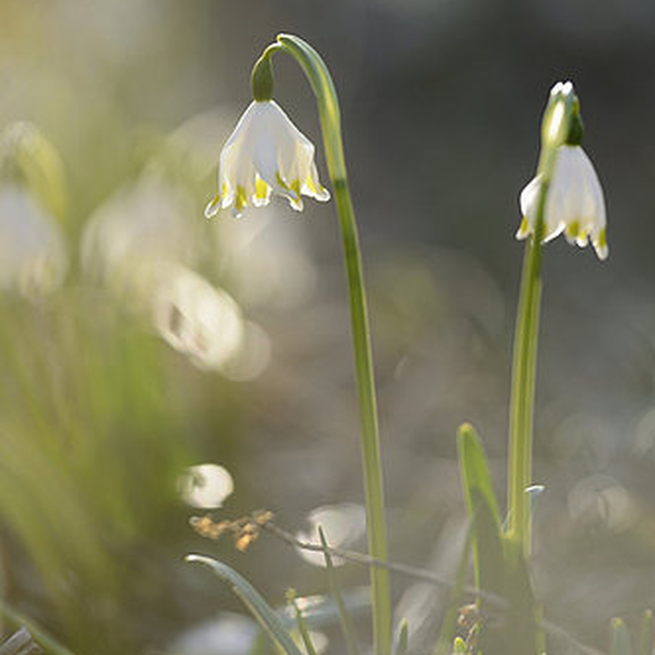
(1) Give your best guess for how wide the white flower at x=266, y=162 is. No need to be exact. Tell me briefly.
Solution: About 3 centimetres, judging by the image.
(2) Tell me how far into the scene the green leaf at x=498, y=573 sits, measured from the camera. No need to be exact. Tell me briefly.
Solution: It's roughly 36 centimetres from the lens.
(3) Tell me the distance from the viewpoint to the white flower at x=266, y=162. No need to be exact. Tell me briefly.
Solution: 37 centimetres.
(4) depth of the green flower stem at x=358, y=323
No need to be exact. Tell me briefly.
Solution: About 37 centimetres.
